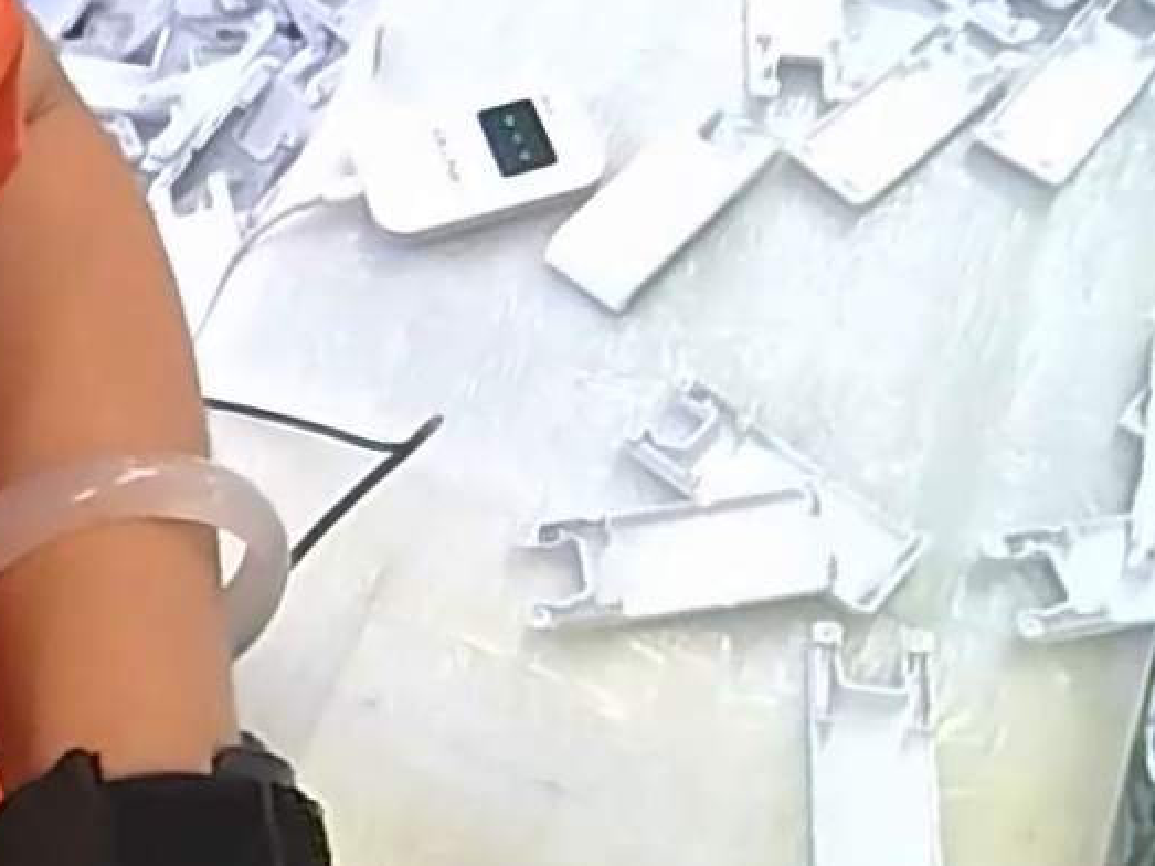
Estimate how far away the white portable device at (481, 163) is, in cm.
60.9
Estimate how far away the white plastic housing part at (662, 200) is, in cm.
59.3
